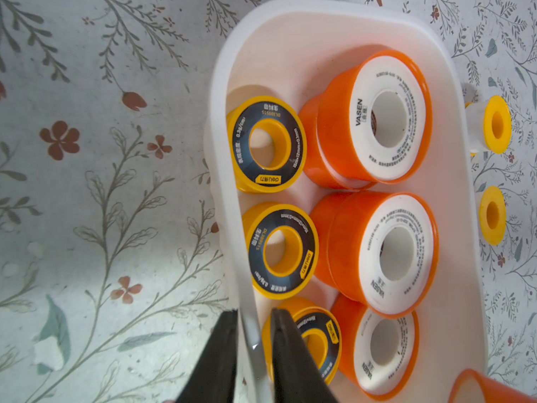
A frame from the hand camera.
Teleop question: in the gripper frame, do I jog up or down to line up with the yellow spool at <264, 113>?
Move up.
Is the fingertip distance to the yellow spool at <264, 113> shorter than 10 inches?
yes
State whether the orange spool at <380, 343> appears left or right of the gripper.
Right for the orange spool at <380, 343>.
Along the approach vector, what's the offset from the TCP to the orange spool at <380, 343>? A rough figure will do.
5 centimeters ahead.
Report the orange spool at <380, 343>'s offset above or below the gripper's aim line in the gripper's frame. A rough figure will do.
It's 9 centimeters down.
